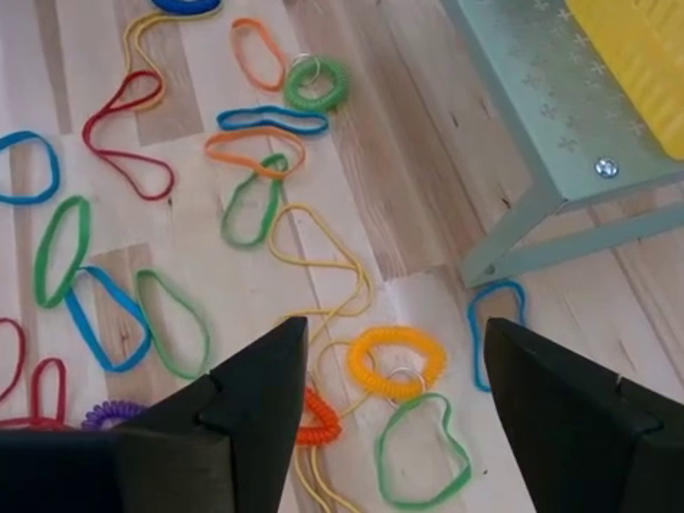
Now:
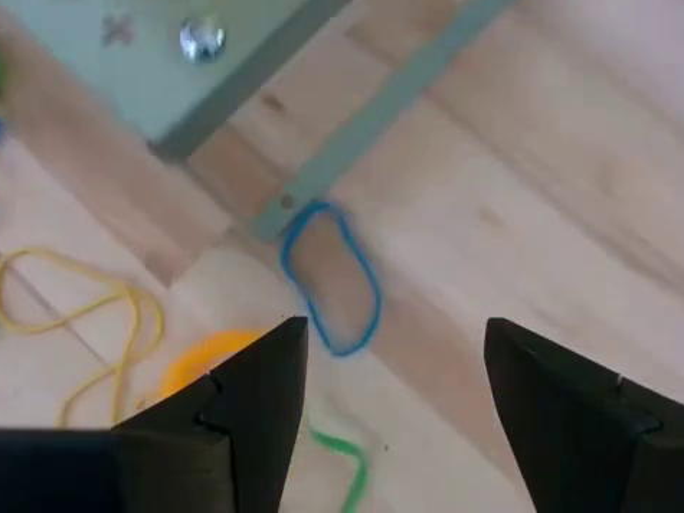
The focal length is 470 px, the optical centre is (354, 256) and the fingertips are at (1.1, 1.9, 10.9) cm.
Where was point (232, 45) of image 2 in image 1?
[619, 177]
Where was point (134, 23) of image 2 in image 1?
[576, 145]
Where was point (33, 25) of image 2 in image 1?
[526, 122]
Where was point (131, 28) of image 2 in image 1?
[574, 147]
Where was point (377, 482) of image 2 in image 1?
[468, 492]
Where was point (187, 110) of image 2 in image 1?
[588, 195]
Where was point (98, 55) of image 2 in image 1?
[553, 149]
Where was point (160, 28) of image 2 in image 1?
[588, 154]
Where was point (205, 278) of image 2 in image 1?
[409, 287]
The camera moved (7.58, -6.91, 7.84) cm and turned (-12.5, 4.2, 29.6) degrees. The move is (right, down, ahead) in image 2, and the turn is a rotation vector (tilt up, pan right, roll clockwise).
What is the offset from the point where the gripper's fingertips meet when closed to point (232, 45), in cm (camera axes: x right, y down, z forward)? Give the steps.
Same point in image 1: (619, 177)
Lens distortion: small
Without the rotation = (619, 177) rotated by (12.5, -4.2, -29.6) degrees = (495, -48)
Disparity in x = 495 - 232 = 263 px
Pixels from centre = 495 - 354 = 141 px
Depth = (focal length × move right - pixels from centre × move ahead) / disparity = (470 × 7.58 - 141 × 7.84) / 263 = (3562.6 - 1105.44) / 263 = 2457.16 / 263 = 9.3 cm
Right of the camera = (x - centre x) × depth / focal length = (232 - 354) × 9.3 / 470 = -2.4 cm
Down from the camera = (y - centre y) × depth / focal length = (45 - 256) × 9.3 / 470 = -4.2 cm
Offset = (right, down, depth) - fingertips = (-2.4, -4.2, 9.3) - (1.1, 1.9, 10.9) = (-3.5, -6.1, -1.6) cm
Between the fingers? no
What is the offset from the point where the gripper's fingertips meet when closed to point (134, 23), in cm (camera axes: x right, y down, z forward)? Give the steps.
Same point in image 1: (576, 145)
Lens distortion: small
Without the rotation = (576, 145) rotated by (12.5, -4.2, -29.6) degrees = (441, -60)
Disparity in x = 441 - 134 = 307 px
Pixels from centre = 441 - 354 = 87 px
Depth = (focal length × move right - pixels from centre × move ahead) / disparity = (470 × 7.58 - 87 × 7.84) / 307 = (3562.6 - 682.08) / 307 = 2880.52 / 307 = 9.4 cm
Right of the camera = (x - centre x) × depth / focal length = (134 - 354) × 9.4 / 470 = -4.4 cm
Down from the camera = (y - centre y) × depth / focal length = (23 - 256) × 9.4 / 470 = -4.7 cm
Offset = (right, down, depth) - fingertips = (-4.4, -4.7, 9.4) - (1.1, 1.9, 10.9) = (-5.5, -6.6, -1.5) cm
Between the fingers? no
